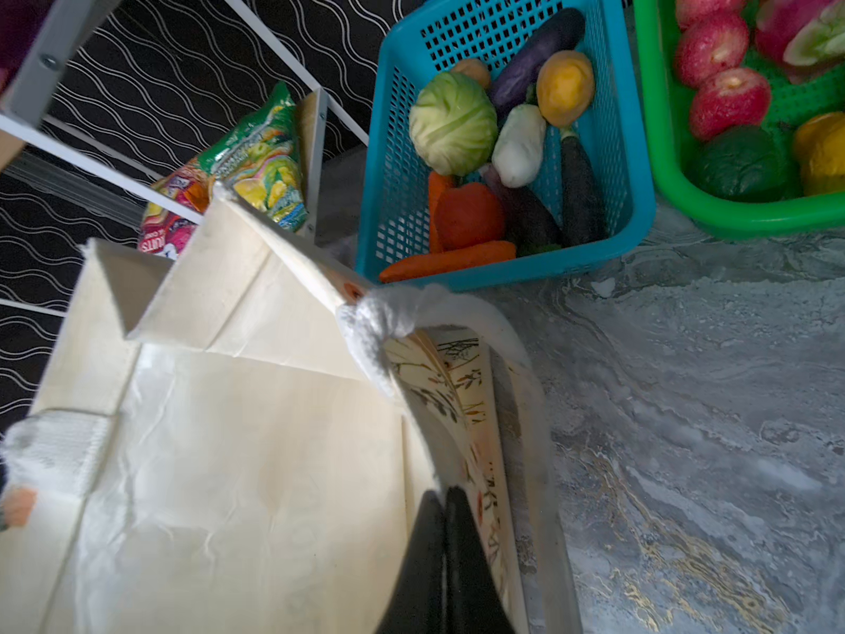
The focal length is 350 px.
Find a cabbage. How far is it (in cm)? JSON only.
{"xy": [452, 115], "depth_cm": 36.7}
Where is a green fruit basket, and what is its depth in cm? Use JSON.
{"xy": [734, 221], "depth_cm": 21.9}
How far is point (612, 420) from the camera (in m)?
0.306
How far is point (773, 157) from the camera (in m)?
0.244
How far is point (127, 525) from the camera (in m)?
0.198
